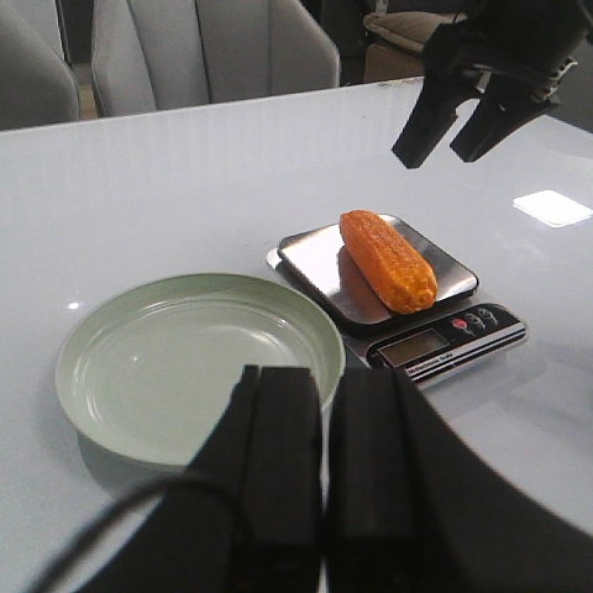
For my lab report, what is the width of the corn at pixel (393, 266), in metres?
About 0.045 m
